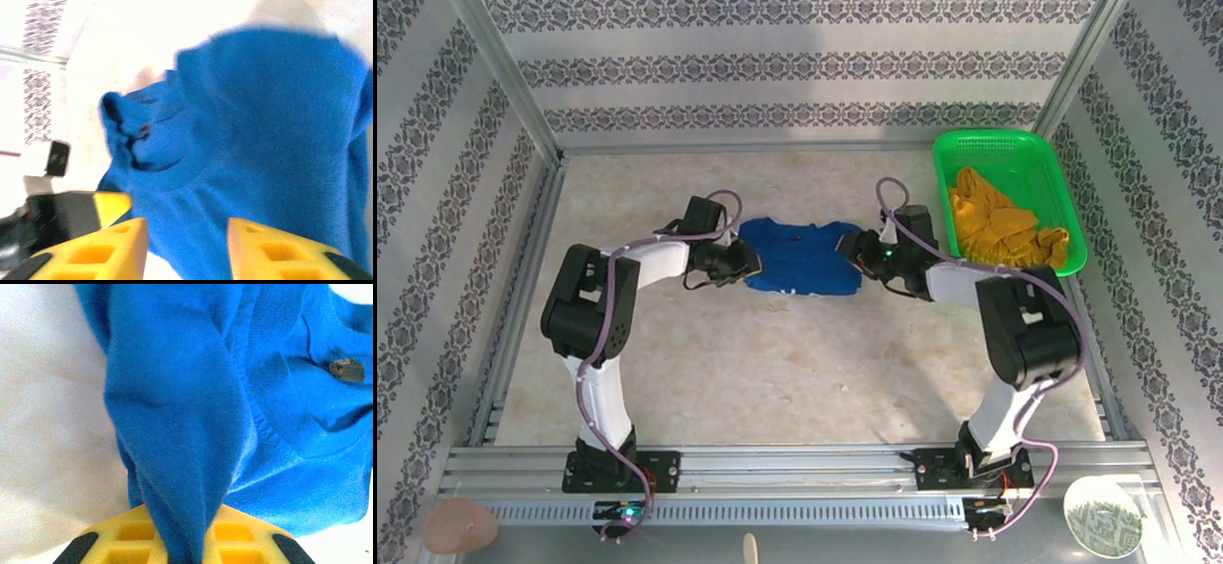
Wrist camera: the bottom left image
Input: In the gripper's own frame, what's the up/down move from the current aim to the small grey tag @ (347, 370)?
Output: Roughly 4.2 cm up.
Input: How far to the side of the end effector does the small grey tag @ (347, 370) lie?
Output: Something like 9.7 cm right.
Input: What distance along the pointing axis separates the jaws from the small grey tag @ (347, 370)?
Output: Looks like 6.7 cm.
